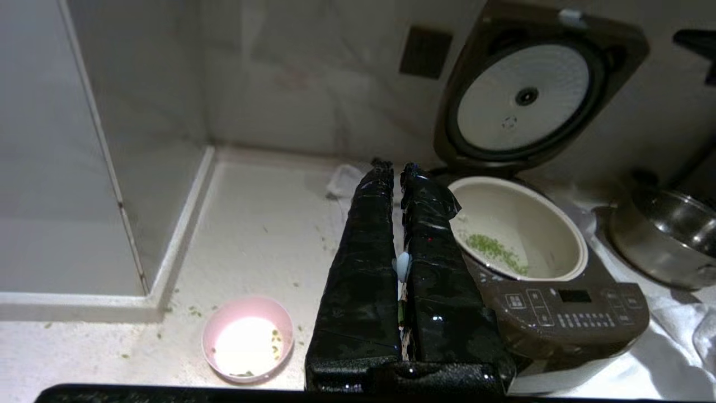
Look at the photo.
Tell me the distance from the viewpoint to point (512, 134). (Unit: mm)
around 631 millimeters
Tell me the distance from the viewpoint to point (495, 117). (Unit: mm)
around 599 millimeters
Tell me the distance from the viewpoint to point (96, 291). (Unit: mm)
around 472 millimeters
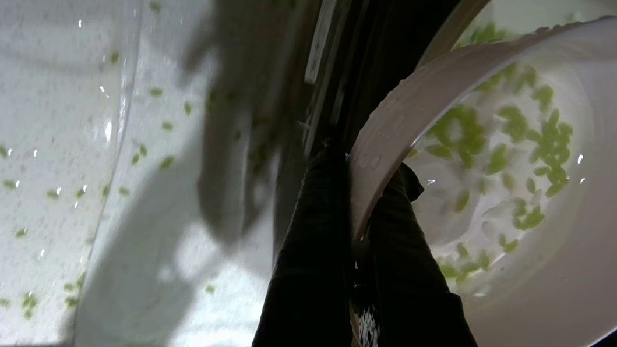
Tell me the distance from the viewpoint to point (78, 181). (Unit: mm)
around 299 millimeters
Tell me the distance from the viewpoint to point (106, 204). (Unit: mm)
around 311 millimeters
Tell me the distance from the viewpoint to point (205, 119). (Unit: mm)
around 317 millimeters
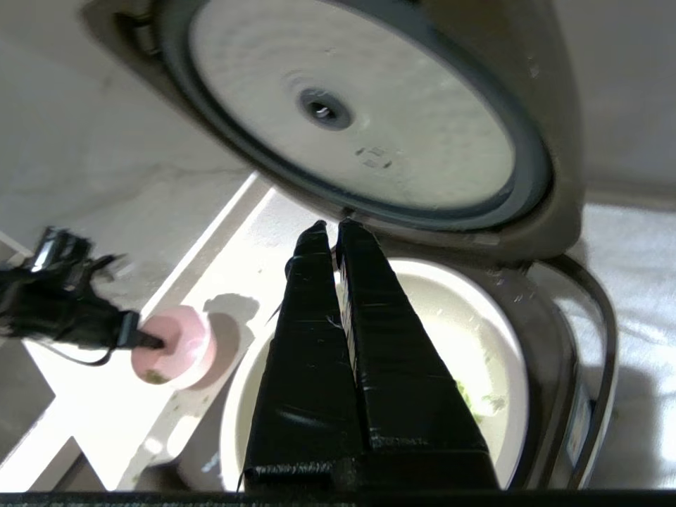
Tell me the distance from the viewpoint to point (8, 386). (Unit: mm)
around 1054 millimeters
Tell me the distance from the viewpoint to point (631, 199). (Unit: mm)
around 492 millimeters
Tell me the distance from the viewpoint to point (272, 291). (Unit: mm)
around 703 millimeters
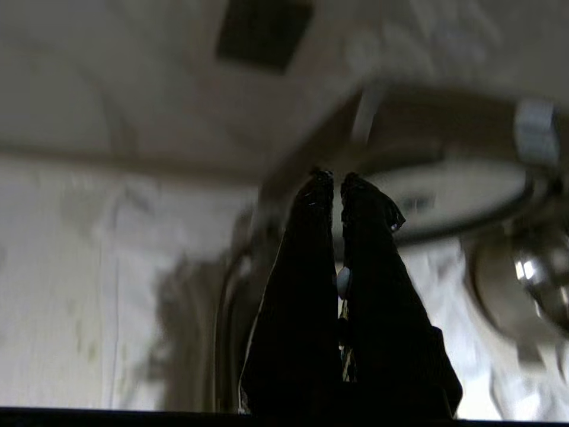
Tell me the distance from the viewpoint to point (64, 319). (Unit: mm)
around 494 millimeters
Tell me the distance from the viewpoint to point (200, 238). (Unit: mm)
around 601 millimeters
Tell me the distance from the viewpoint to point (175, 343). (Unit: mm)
around 525 millimeters
